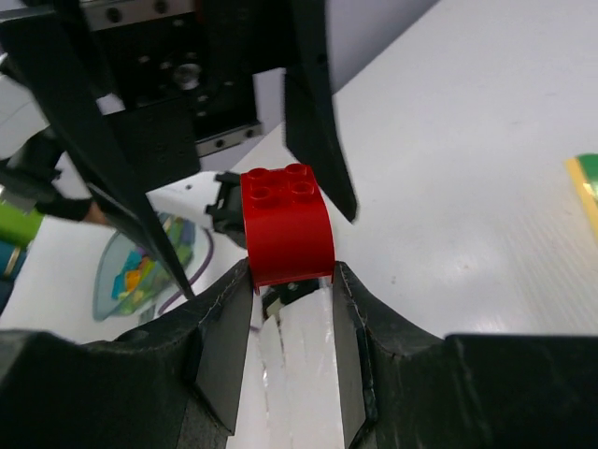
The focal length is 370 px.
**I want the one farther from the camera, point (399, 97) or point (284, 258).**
Of the two, point (399, 97) and point (284, 258), the farther is point (399, 97).

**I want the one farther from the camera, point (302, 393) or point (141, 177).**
Of the two, point (302, 393) and point (141, 177), the farther is point (302, 393).

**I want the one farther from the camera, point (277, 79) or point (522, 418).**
Of the two, point (277, 79) and point (522, 418), the farther is point (277, 79).

